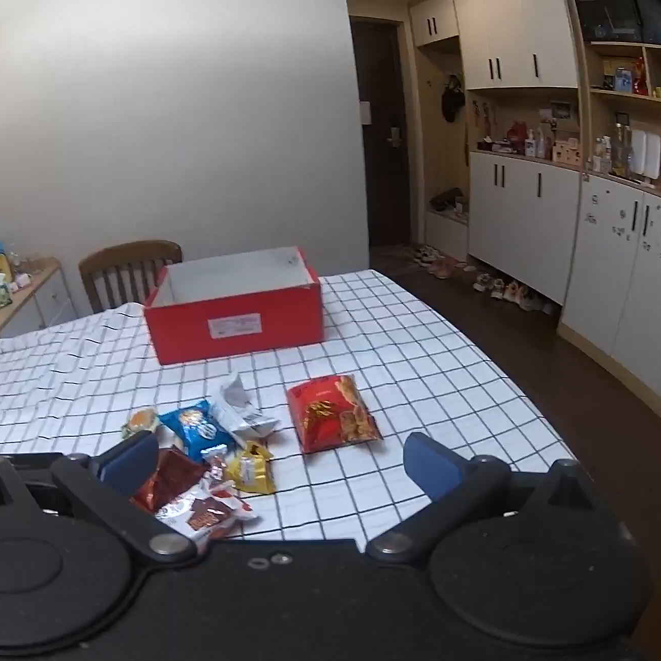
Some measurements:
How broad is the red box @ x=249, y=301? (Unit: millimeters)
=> roughly 275 mm
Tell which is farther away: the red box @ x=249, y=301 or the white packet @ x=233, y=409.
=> It's the red box.
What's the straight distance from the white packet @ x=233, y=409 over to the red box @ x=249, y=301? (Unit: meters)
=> About 0.194 m.
